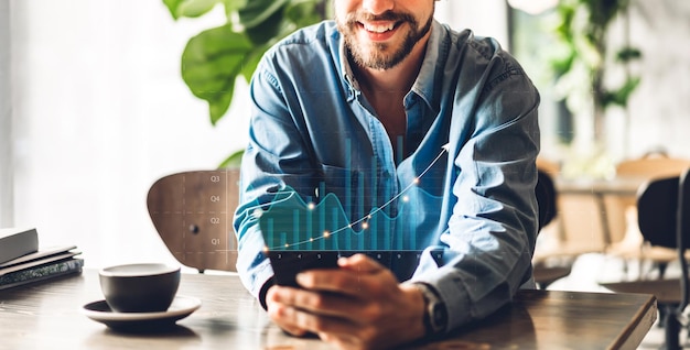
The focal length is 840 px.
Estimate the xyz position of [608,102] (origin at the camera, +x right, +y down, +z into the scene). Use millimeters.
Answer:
(1686, -461, 5359)

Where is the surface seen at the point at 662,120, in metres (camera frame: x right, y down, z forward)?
(2.14, -0.37, 5.63)

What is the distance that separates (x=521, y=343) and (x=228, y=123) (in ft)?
6.57

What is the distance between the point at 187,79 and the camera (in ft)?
6.95

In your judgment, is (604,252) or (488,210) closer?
(488,210)

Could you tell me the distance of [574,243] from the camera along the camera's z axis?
3613 millimetres

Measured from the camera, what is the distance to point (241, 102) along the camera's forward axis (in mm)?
2787

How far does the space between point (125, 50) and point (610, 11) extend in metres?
3.62

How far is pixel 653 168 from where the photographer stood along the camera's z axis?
381 centimetres

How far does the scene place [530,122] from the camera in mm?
1199

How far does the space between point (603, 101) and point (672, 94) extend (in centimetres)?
61

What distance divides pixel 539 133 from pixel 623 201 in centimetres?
311

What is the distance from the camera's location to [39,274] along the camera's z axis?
1.23 metres

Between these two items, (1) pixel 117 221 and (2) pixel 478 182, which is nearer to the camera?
(2) pixel 478 182

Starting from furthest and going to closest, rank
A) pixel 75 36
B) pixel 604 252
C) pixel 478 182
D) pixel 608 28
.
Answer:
pixel 608 28 → pixel 604 252 → pixel 75 36 → pixel 478 182

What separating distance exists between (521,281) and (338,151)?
0.32m

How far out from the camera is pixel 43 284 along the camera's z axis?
47.5 inches

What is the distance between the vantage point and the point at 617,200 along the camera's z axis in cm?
418

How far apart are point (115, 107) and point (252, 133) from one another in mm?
1390

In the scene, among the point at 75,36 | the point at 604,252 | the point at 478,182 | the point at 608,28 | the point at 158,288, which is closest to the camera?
the point at 158,288

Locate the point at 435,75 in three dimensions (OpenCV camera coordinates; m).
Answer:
(0.13, -0.15, 1.24)

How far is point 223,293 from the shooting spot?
3.75ft

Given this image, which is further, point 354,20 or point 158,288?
point 354,20
